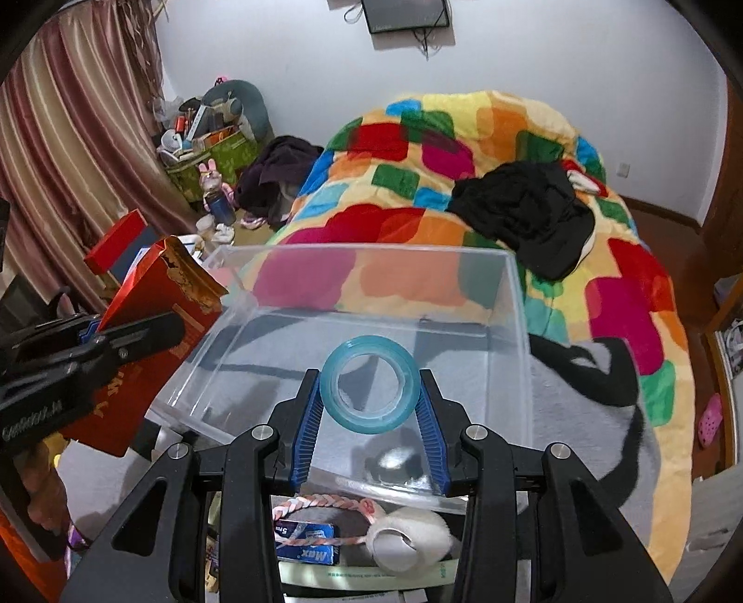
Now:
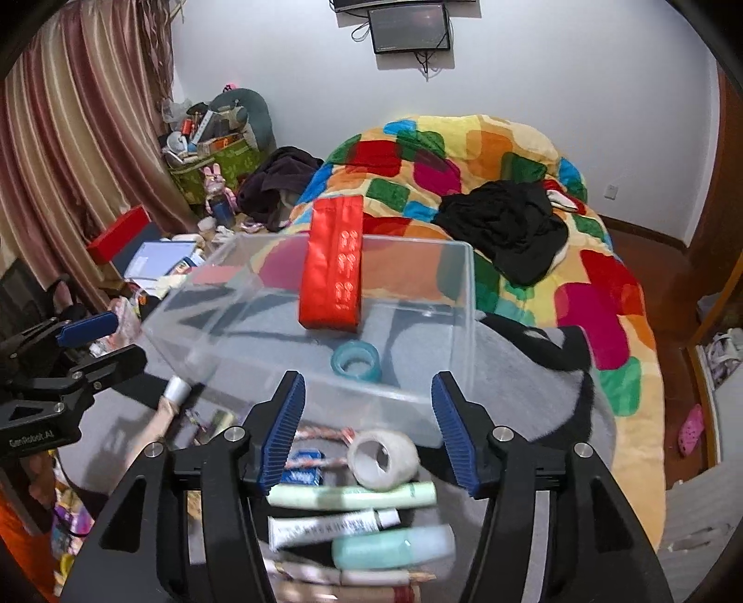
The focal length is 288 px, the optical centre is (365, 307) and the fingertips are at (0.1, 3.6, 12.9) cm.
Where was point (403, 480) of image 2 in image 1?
[432, 562]
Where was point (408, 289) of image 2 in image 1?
[432, 305]
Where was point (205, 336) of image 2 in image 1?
[194, 370]
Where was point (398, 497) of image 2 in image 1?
[427, 579]
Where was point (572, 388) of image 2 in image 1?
[621, 425]
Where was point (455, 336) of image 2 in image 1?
[491, 366]
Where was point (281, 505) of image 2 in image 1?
[292, 583]
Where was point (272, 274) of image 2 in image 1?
[267, 291]
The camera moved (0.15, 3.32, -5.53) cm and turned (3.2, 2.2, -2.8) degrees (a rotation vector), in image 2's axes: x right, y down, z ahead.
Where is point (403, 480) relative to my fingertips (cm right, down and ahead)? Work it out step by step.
Match in image 1: (432, 562)
Lens distortion: too large to triangulate
Estimated depth ≈ 14.5 cm
Right of the camera ≈ 2.2 cm
Down from the camera ≈ 10.1 cm
Offset = (right, down, depth) - fingertips = (2.2, 10.1, 14.5) - (0.1, 3.6, 12.9) = (2.1, 6.5, 1.6) cm
Between the fingers? no
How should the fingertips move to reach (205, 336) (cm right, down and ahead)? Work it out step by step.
Match in image 1: (194, 370)
Lens distortion: too large to triangulate
Estimated depth ≈ 27.0 cm
Right of the camera ≈ -17.0 cm
Down from the camera ≈ 3.0 cm
Offset = (right, down, depth) - fingertips = (-17.0, 3.0, 27.0) - (0.1, 3.6, 12.9) = (-17.1, -0.6, 14.1) cm
Between the fingers? no
